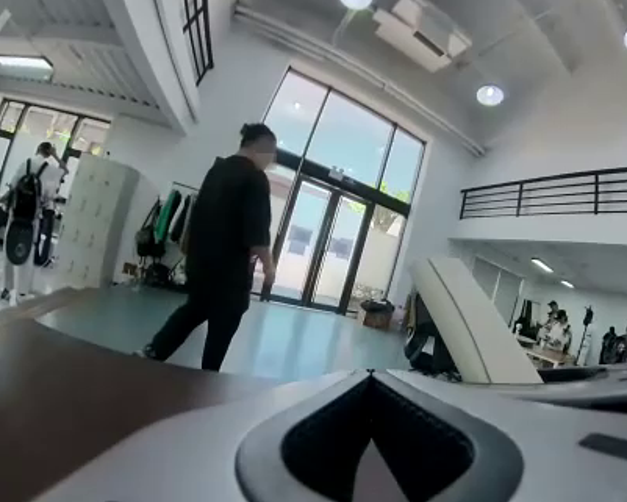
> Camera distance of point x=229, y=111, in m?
Approximately 3.03m.
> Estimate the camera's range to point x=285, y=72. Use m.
Depth: 3.17m.
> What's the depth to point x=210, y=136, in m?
Its depth is about 3.02m.
